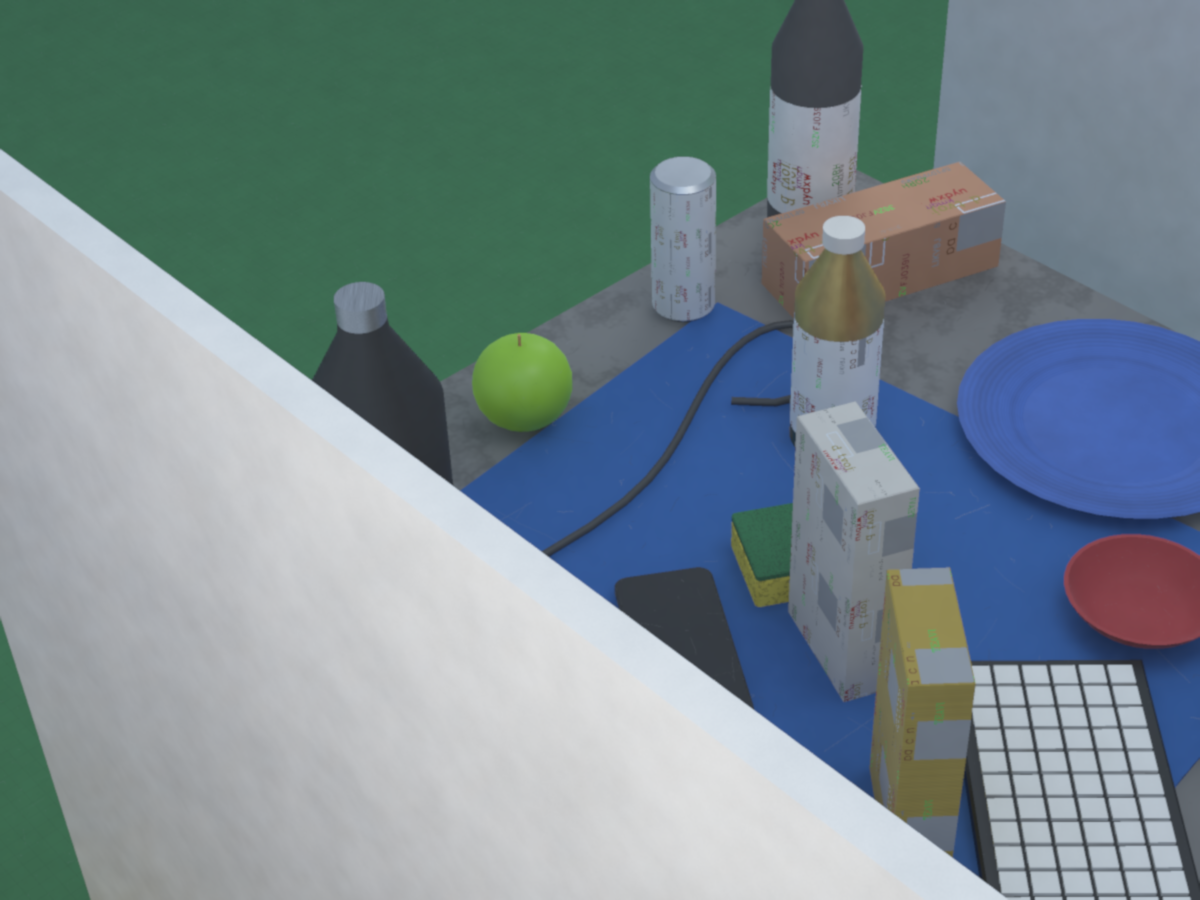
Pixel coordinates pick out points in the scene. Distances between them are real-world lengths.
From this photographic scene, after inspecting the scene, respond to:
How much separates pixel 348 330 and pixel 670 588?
35.3cm

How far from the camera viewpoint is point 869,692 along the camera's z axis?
1.34m

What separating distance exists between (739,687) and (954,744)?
22.9 cm

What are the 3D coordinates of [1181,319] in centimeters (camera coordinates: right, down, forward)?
(54.3, -12.2, 185.1)

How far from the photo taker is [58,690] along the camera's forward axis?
1.40m

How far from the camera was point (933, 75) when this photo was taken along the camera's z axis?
351.6 centimetres

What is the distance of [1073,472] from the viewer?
1.50 m

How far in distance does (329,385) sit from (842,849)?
592 millimetres

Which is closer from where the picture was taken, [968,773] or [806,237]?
[968,773]

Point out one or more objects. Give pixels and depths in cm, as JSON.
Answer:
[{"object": "bowl", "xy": [1137, 590], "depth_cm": 140.2}]

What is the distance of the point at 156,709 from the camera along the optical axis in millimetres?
1238

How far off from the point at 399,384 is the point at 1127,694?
0.52m

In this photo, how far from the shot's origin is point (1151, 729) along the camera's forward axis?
129.0 cm

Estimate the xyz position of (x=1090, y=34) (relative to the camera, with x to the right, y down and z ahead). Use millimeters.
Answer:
(439, -372, 1776)

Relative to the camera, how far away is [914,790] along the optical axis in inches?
45.70

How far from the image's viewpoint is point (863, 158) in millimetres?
3315

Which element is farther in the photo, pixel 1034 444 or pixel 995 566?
pixel 1034 444

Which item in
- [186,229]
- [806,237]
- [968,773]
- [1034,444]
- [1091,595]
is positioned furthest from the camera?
[186,229]
